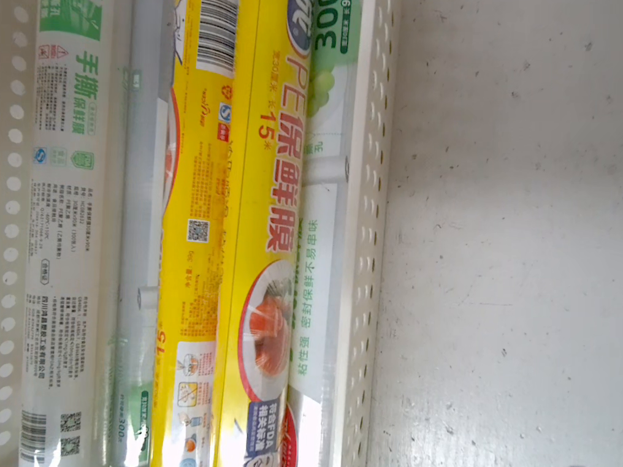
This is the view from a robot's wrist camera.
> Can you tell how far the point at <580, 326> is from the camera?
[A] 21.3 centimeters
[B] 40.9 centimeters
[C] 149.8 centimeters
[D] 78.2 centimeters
A
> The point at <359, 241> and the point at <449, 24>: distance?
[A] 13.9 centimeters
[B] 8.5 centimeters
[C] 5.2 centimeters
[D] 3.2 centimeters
A
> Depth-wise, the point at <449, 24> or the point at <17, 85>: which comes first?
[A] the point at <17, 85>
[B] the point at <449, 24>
B
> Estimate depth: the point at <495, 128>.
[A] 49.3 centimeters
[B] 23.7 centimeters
B
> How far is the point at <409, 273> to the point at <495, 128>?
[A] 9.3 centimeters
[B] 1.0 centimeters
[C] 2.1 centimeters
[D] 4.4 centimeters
A
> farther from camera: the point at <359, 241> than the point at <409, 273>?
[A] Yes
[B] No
B
